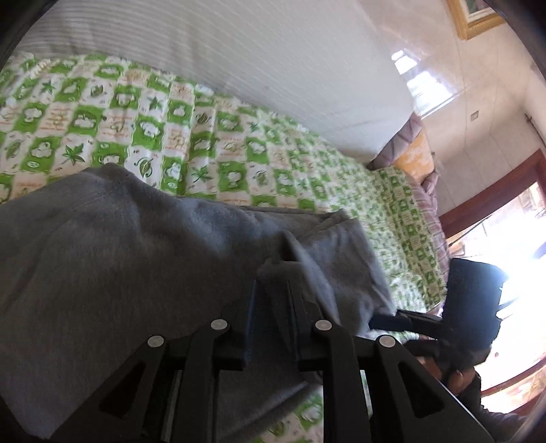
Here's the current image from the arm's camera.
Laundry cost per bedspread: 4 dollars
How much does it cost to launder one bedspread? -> It costs 4 dollars to launder one bedspread.
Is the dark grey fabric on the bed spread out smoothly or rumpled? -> Rumpled and partly bunched up
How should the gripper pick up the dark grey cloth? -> Pinch a raised fold and lift gently
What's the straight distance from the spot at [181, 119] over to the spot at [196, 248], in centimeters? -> 17.7
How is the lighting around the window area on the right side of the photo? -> The window area is very bright and looks washed out.
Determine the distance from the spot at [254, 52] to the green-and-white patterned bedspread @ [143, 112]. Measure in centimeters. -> 21.7
